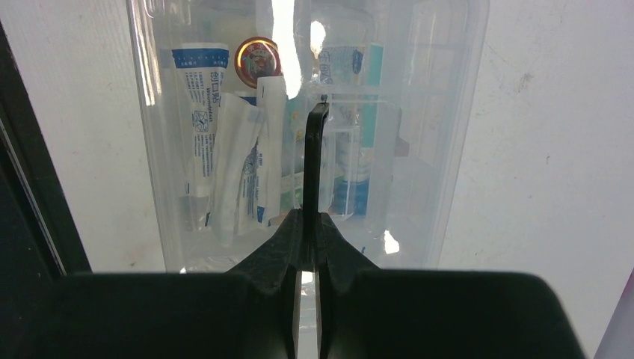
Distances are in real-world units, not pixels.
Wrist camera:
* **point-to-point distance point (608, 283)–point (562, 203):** 199 mm.
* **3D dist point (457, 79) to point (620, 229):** 348 mm.
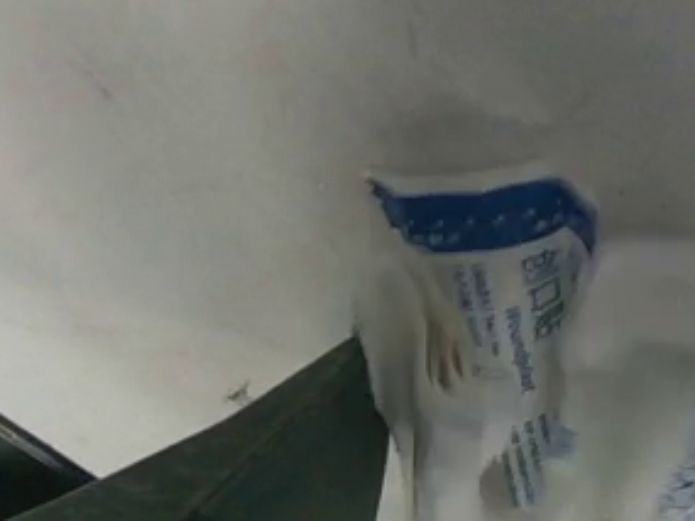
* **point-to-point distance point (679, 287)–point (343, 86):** 47 mm.
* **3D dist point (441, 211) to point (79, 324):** 60 mm.
